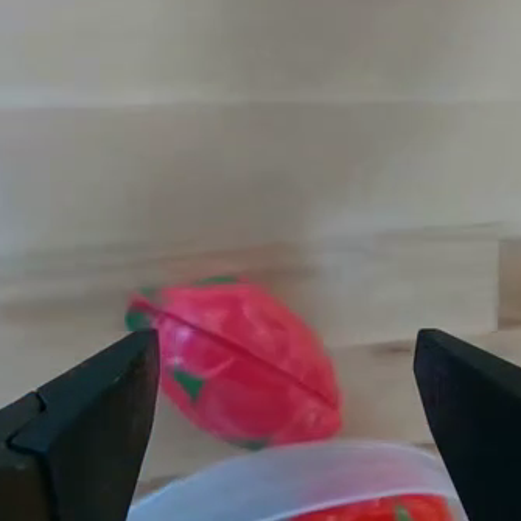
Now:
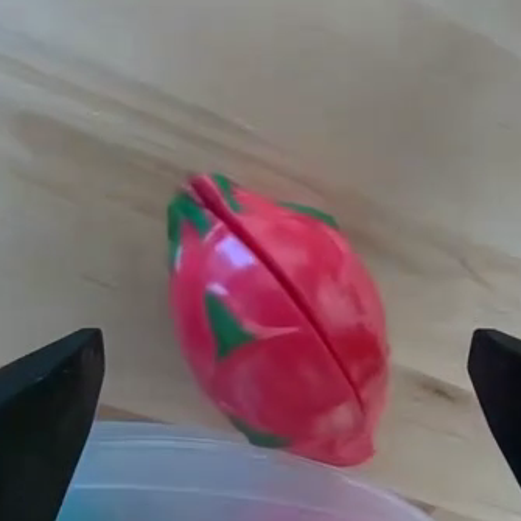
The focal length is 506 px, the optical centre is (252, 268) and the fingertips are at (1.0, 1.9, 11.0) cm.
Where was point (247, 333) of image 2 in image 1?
[205, 378]
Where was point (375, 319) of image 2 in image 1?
[295, 329]
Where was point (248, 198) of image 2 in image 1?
[170, 291]
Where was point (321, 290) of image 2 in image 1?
[244, 329]
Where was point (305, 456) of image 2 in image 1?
[290, 442]
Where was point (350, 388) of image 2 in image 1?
[301, 386]
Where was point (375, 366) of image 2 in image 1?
[314, 363]
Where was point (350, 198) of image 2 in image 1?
[251, 249]
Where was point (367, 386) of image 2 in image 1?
[316, 380]
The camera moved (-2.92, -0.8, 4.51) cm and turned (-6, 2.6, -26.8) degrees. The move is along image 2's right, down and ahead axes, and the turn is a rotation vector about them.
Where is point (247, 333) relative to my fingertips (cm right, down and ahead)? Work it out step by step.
Same point in image 1: (205, 378)
Lens distortion: small
With the camera's turn undone = (205, 378) rotated by (6, -2.6, 26.8) degrees = (151, 288)
Parallax in x = 151 - 247 = -96 px
Pixels from centre = 151 - 252 = -101 px
Depth = (focal length × move right - pixels from centre × move ahead) / parallax = (506 × (-2.92) - (-101) × 4.51) / (-96) = (-1477.52 - (-455.51)) / (-96) = -1022.01 / (-96) = 10.6 cm
Right of the camera = (x - centre x) × depth / focal length = (247 - 252) × 10.6 / 506 = -0.1 cm
Down from the camera = (y - centre y) × depth / focal length = (333 - 268) × 10.6 / 506 = 1.4 cm
Offset = (right, down, depth) - fingertips = (-0.1, 1.4, 10.6) - (1.0, 1.9, 11.0) = (-1.1, -0.5, -0.4) cm
Between the fingers? yes
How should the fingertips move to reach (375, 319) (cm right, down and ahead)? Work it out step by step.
Same point in image 1: (295, 329)
Lens distortion: small
With the camera's turn undone = (295, 329) rotated by (6, -2.6, 26.8) degrees = (253, 285)
Parallax in x = 253 - 375 = -122 px
Pixels from centre = 253 - 252 = 1 px
Depth = (focal length × move right - pixels from centre × move ahead) / parallax = (506 × (-2.92) - 1 × 4.51) / (-122) = (-1477.52 - 4.51) / (-122) = -1482.03 / (-122) = 12.1 cm
Right of the camera = (x - centre x) × depth / focal length = (375 - 252) × 12.1 / 506 = 2.9 cm
Down from the camera = (y - centre y) × depth / focal length = (319 - 268) × 12.1 / 506 = 1.2 cm
Offset = (right, down, depth) - fingertips = (2.9, 1.2, 12.1) - (1.0, 1.9, 11.0) = (1.9, -0.7, 1.1) cm
Between the fingers? maybe
